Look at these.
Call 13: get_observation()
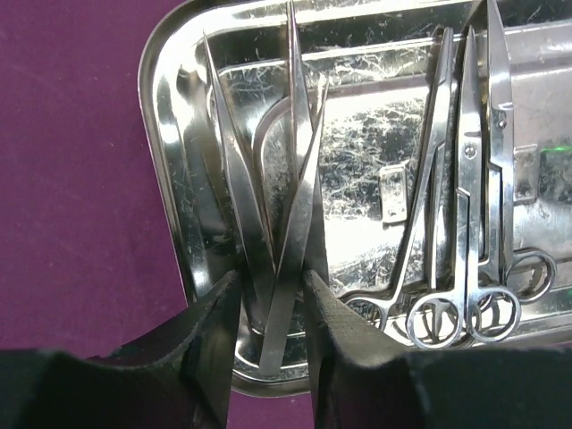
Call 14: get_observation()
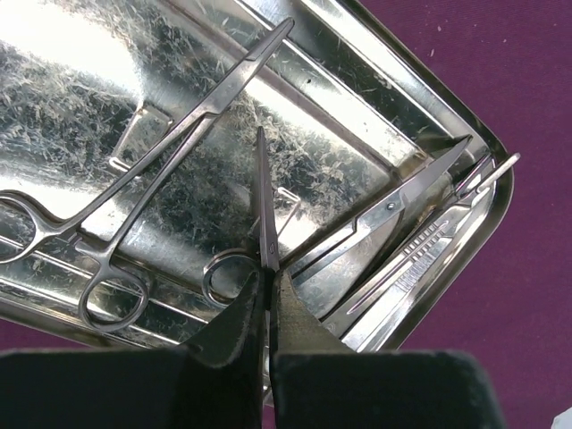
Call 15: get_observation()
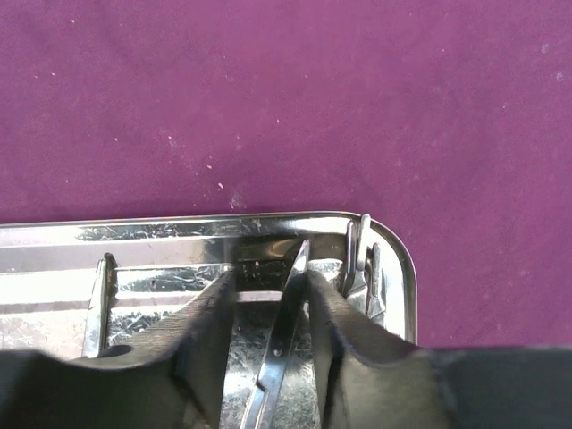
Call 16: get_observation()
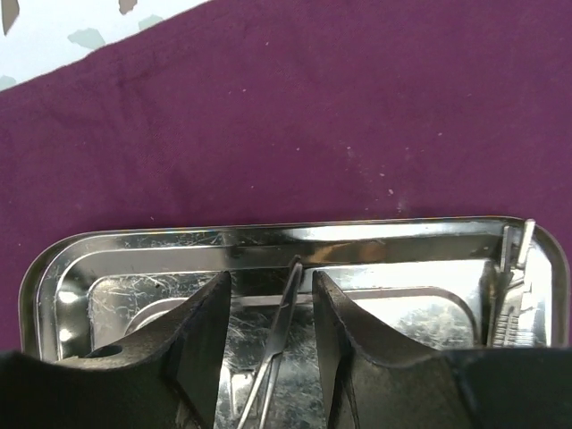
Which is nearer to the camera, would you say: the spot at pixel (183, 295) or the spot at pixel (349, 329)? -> The spot at pixel (349, 329).
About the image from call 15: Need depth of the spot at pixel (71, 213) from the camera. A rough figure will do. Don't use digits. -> Six inches.
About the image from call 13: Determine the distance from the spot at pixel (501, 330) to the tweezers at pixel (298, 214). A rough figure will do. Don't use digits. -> Five inches.
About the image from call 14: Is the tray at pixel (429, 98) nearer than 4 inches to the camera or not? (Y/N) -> N.
